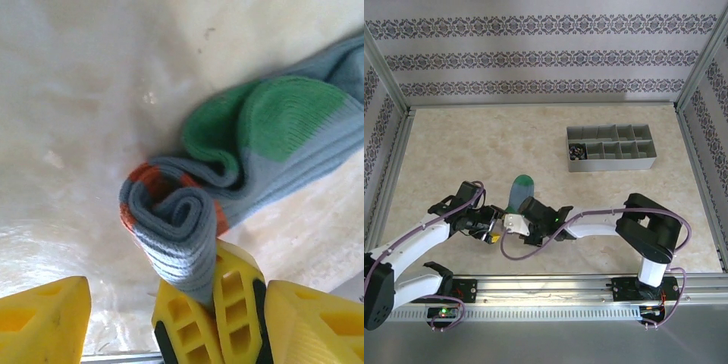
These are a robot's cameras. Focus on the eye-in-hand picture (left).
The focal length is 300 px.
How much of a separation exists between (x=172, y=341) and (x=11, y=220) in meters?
0.091

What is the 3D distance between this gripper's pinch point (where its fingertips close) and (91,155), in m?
0.054

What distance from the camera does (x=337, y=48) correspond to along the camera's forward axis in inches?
4.69

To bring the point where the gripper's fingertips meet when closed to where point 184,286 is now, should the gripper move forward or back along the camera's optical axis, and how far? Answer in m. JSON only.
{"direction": "forward", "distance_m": 0.035}

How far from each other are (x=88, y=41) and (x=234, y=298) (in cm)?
12.0

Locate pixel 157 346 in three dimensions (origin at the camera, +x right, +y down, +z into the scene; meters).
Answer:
(-0.027, 0.180, 0.324)

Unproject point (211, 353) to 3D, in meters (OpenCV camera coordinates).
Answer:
(0.013, 0.077, 0.132)

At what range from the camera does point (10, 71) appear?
7.3 cm

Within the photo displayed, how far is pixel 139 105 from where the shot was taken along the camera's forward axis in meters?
0.098

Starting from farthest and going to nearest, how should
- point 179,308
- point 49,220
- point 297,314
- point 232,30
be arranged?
point 179,308 → point 49,220 → point 232,30 → point 297,314

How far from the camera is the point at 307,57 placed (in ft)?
0.386

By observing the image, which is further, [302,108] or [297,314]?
[302,108]

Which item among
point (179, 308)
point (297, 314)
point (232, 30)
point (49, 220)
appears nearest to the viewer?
point (297, 314)

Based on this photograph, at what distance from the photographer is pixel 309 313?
6.9cm

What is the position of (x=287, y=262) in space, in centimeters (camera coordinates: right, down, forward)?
(11.4, 8.7, 32.3)

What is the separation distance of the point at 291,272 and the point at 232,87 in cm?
31.2

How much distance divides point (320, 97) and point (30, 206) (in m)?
0.118

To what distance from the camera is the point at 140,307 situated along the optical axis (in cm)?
22.2

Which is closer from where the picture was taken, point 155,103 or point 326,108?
point 155,103

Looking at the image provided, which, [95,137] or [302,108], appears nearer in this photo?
[95,137]

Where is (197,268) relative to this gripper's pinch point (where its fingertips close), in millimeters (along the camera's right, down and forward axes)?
(7, -1, 25)

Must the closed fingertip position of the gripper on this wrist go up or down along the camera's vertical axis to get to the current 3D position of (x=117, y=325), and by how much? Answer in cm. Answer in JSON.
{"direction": "down", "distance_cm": 7.7}

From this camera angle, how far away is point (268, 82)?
110 millimetres

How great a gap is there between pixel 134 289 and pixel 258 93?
0.147 m

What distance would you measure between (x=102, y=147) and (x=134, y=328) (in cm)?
20.2

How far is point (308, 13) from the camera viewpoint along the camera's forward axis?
0.103 meters

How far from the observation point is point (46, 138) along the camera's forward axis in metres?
0.091
